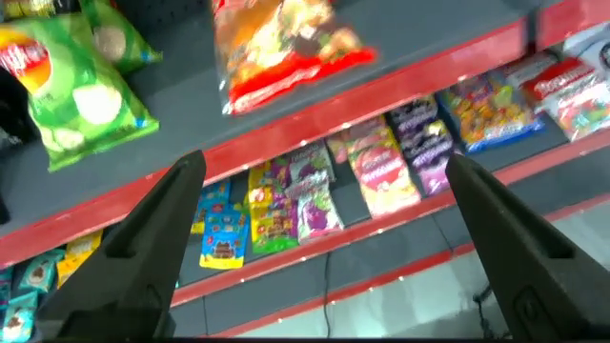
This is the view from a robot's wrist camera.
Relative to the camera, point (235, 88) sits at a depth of 38 centimeters.
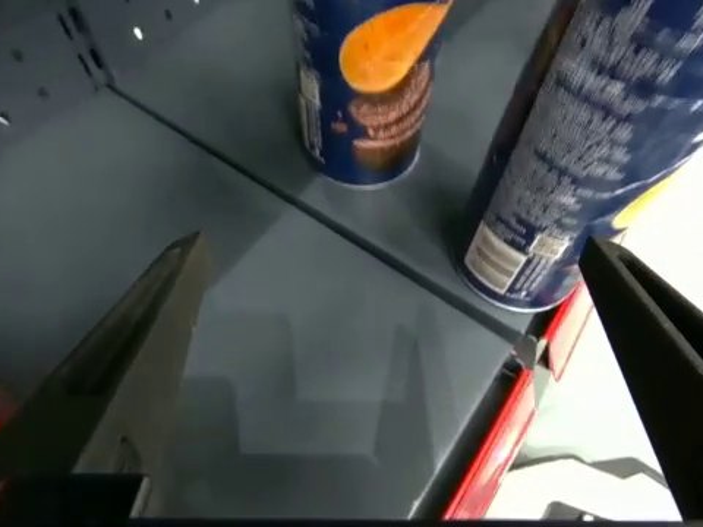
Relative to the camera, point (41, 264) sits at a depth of 25 centimeters.
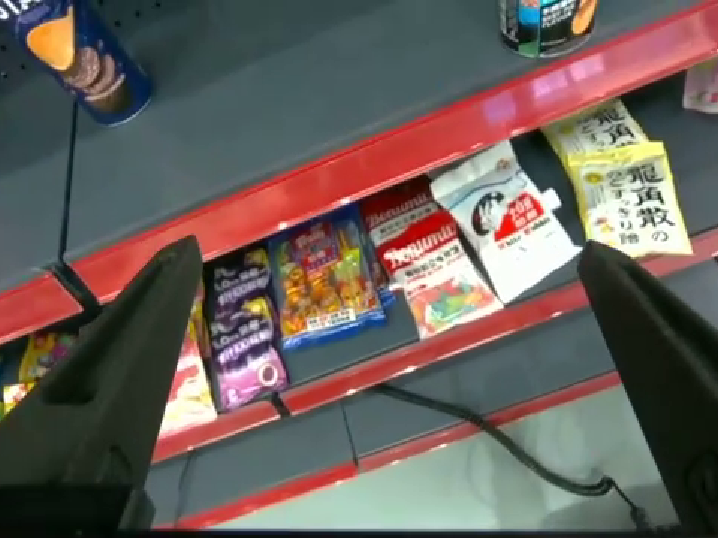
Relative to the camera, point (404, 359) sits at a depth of 74 centimeters.
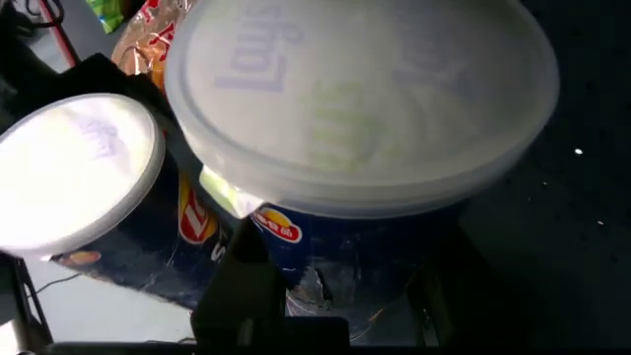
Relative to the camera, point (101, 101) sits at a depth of 12 centimeters.
